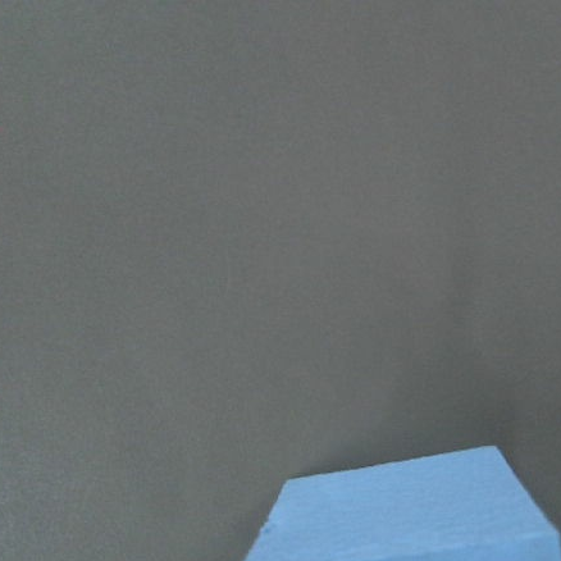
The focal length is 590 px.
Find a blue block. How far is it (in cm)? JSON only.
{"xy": [441, 534], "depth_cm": 11.3}
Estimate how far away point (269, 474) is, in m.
0.170
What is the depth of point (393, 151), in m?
0.165
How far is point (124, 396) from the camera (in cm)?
17.2
